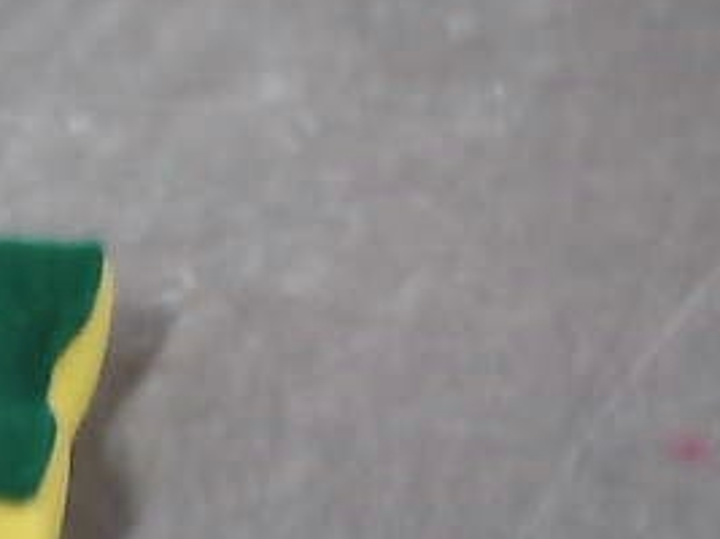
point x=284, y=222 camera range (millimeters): 398
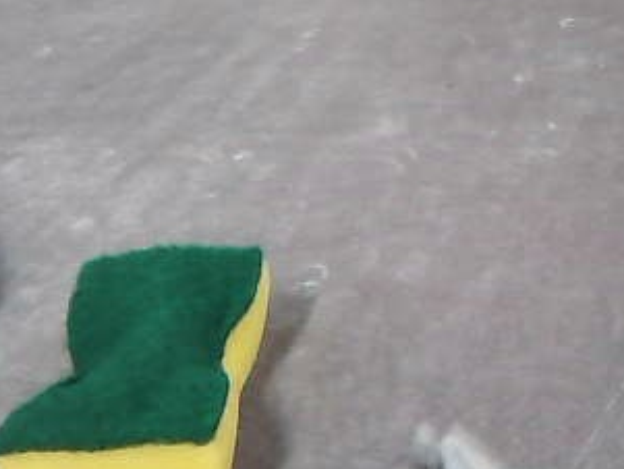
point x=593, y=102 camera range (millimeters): 478
